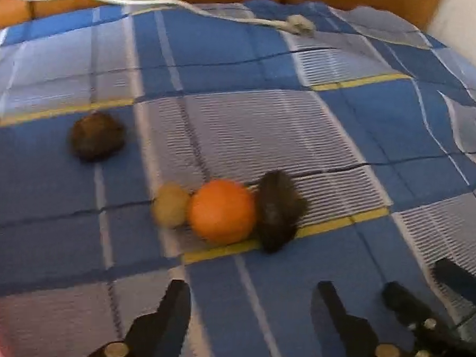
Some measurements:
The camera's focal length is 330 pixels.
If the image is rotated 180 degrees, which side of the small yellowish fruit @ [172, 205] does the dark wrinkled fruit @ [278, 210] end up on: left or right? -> left
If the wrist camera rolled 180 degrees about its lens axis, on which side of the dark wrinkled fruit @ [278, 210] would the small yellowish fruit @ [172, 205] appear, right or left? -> right
